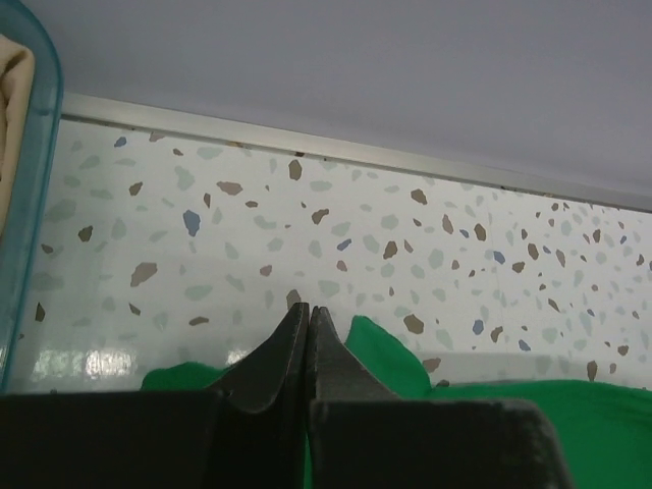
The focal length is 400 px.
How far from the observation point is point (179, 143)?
32.7 centimetres

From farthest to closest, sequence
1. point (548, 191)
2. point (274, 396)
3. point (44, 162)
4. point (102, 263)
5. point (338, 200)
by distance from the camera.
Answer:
point (548, 191)
point (338, 200)
point (102, 263)
point (44, 162)
point (274, 396)

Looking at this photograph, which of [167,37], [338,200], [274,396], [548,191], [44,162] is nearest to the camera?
[274,396]

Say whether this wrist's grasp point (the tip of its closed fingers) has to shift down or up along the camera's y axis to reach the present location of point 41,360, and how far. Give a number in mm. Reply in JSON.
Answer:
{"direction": "down", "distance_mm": 49}

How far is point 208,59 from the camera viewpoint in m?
0.282

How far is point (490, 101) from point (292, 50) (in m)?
0.168

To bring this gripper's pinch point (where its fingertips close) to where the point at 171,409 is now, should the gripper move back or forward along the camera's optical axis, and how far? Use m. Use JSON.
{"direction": "back", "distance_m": 0.115}

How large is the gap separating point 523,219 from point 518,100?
15.6 centimetres

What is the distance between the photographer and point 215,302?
0.302 meters

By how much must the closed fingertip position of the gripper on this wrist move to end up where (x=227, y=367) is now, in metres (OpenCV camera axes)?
(-0.069, 0.064, 0.145)

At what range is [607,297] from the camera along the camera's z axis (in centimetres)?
45.2

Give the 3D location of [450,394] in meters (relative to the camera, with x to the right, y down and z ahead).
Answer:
(0.103, 0.128, 0.345)

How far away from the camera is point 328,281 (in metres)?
0.338

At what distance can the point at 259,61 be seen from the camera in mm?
284

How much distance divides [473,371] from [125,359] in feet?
0.950

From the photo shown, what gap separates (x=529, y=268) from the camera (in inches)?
16.61

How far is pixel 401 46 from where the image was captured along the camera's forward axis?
270mm

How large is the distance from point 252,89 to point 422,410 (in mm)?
319

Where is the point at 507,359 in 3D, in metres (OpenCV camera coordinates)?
(0.169, 0.107, 0.381)

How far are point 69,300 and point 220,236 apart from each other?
11.2 centimetres

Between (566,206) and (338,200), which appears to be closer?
(338,200)

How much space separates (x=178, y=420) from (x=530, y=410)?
0.030 metres

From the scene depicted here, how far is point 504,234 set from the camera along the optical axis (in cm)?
42.3

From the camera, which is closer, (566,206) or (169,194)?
(169,194)

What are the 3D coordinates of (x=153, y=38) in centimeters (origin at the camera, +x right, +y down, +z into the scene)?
(-12.0, -14.0, 26.3)

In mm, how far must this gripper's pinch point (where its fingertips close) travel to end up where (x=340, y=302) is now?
191
